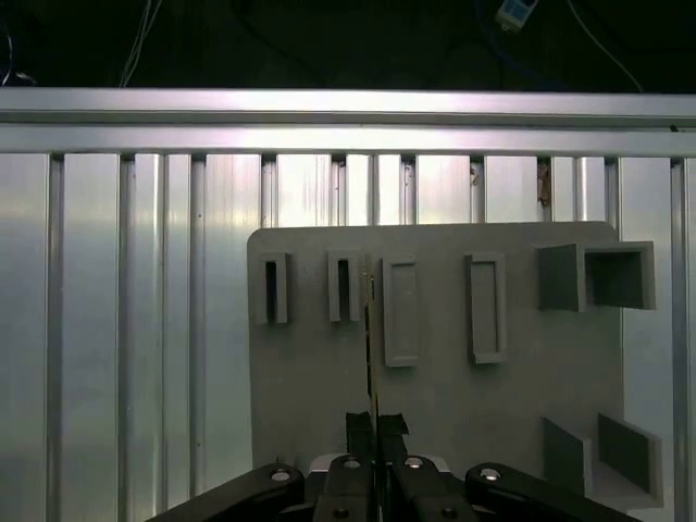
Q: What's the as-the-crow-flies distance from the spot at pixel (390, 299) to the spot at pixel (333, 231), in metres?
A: Close to 0.049 m.
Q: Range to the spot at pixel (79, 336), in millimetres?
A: I'd say 239 mm.
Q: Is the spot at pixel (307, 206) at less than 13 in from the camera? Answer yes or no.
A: yes
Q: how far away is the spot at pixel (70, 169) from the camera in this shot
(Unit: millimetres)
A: Around 241 mm.
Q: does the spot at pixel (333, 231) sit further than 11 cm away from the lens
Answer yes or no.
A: yes
